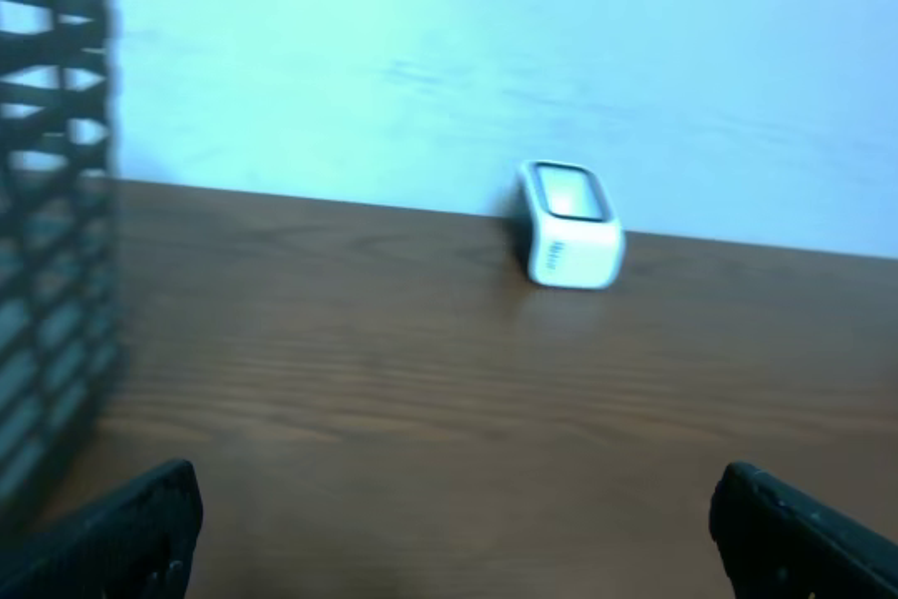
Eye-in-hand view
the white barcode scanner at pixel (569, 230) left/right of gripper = Right
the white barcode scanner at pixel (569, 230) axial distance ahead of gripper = 40.9 centimetres
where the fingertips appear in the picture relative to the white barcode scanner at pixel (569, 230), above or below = Below
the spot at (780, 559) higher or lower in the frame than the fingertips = Lower
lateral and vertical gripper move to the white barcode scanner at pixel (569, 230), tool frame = Right by 10.8 centimetres / down by 9.0 centimetres
